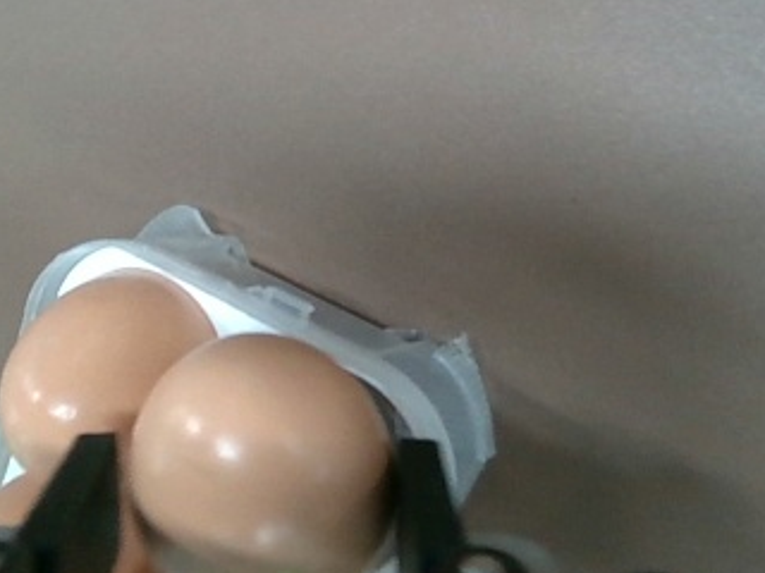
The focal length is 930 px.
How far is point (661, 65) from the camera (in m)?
0.185
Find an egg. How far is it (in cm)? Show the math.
Location: (259, 447)
Edges: (132, 479), (390, 479)
Apparent size = 390 - 132 = 258 px
Physical size: about 3.8 cm
Depth = focal length * physical size / apparent size = 930 * 3.8 / 258 = 13.7 cm
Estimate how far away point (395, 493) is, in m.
0.144
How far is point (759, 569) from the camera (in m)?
0.177
